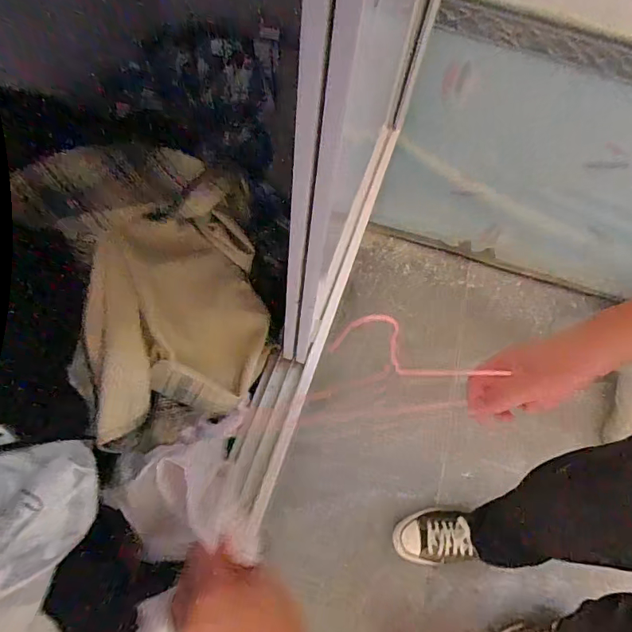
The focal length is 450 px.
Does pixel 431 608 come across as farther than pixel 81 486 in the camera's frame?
Yes

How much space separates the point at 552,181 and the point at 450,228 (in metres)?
0.277

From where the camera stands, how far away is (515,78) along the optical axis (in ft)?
3.010

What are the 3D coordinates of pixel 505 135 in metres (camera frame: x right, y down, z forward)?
(0.423, -0.402, 1.009)

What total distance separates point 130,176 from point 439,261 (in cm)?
97.1

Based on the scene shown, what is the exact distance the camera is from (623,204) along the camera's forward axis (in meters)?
1.064

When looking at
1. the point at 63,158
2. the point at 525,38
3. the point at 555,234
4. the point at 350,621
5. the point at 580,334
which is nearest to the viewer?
the point at 580,334

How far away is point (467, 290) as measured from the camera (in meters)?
1.347

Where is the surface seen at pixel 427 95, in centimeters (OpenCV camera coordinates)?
(24.4, -47.9, 98.6)

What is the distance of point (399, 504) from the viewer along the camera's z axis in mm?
1085

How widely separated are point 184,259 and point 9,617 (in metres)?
0.444

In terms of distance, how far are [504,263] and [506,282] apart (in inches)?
2.33

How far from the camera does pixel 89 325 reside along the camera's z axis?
1.985 ft

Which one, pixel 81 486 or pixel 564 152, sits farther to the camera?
pixel 564 152

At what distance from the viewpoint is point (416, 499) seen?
3.580ft

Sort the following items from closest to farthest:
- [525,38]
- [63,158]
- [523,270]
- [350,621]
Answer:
[63,158] < [525,38] < [350,621] < [523,270]

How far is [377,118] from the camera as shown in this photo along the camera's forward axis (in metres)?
1.108

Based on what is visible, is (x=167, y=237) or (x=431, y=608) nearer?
(x=167, y=237)

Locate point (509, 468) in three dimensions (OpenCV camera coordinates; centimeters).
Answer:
(46.9, 36.9, 109.5)

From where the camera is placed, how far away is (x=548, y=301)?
132.9 cm

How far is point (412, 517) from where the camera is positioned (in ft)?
3.379

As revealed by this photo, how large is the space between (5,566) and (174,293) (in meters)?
0.362

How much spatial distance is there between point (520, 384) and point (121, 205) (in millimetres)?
546
